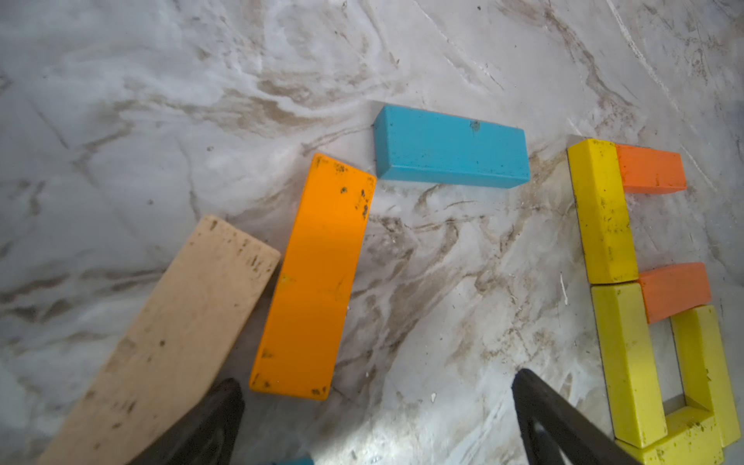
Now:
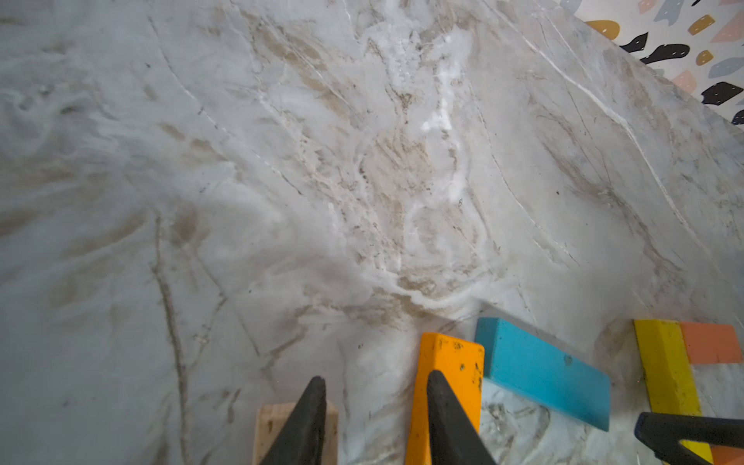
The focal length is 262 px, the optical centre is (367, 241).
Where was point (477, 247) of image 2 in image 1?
[368, 57]
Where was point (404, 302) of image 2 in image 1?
[268, 108]
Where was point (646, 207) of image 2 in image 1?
[595, 35]
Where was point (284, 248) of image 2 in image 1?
[90, 33]
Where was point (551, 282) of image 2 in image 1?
[466, 103]
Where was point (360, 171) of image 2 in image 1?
out of view
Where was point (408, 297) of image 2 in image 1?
[273, 102]
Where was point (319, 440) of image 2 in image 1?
on the gripper
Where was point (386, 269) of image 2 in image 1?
[241, 70]
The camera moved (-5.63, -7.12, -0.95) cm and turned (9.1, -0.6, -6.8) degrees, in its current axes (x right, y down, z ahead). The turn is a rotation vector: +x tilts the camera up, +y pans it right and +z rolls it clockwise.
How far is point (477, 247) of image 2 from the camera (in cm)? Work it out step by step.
In image 1: (368, 57)
Lens distortion: small, but non-square pixels can throw off triangulation
Depth ~ 16.1 cm
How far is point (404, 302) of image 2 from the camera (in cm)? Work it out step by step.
In image 1: (268, 108)
Lens distortion: small, but non-square pixels can throw off triangulation
Depth ~ 13.5 cm
